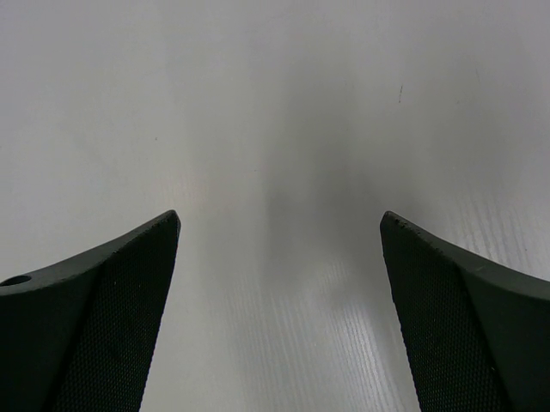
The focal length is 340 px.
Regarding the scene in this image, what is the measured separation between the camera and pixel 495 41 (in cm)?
21.7

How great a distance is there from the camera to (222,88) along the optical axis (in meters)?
0.283

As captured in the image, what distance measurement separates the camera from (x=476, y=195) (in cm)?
20.6

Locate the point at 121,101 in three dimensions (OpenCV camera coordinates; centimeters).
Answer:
(-14.8, -9.9, 31.9)

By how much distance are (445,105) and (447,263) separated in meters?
0.165

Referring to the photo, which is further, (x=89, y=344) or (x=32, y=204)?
(x=32, y=204)

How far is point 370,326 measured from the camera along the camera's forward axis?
21.5 cm

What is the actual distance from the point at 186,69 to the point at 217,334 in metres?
0.224

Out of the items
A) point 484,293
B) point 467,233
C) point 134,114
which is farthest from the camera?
point 134,114

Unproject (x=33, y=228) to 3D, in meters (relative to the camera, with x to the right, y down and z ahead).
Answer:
(-0.239, 0.021, 0.329)

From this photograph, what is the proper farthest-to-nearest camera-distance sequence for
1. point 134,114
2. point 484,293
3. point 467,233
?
1. point 134,114
2. point 467,233
3. point 484,293

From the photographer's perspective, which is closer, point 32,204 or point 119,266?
point 119,266

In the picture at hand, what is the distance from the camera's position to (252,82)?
0.274 meters

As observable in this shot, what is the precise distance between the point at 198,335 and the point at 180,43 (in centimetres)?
25.2

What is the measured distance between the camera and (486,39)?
219 mm

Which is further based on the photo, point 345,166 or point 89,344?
point 345,166

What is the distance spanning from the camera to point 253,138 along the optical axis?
264 millimetres

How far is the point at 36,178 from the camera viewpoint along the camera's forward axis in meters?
0.339

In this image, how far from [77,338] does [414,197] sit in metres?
0.198

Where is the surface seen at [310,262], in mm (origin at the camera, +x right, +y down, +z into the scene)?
(22, 38, 234)

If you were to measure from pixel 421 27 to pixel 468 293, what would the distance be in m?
0.219

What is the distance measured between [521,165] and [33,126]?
1.424ft

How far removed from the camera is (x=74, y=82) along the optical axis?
346 mm
